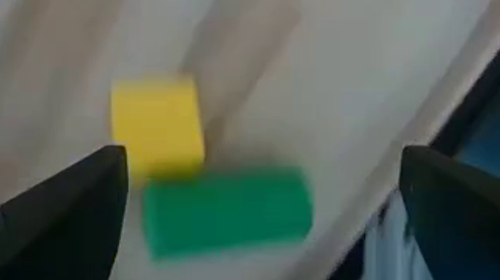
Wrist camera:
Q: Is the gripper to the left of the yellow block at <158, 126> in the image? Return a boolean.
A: False
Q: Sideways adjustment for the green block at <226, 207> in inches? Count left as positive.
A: +0.3
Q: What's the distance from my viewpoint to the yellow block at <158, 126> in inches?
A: 6.9
